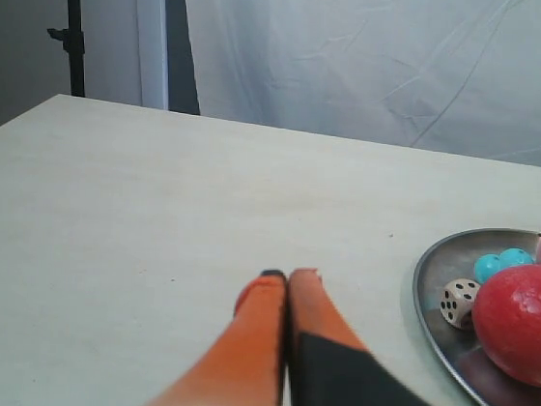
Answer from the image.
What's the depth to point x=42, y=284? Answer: 39.0 cm
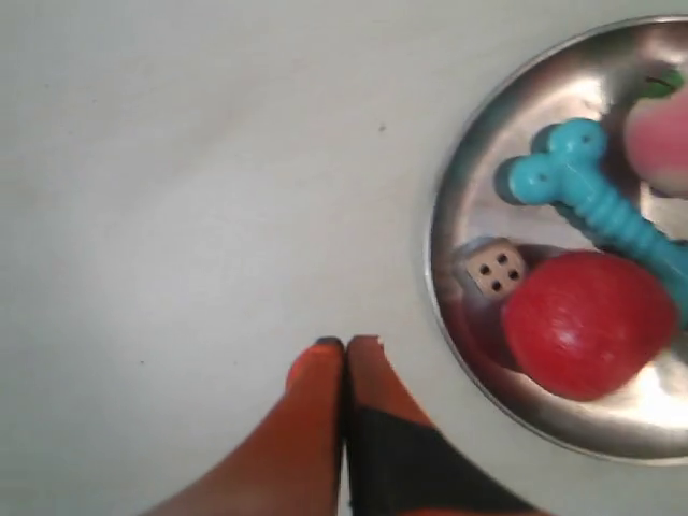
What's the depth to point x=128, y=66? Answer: 35.3 cm
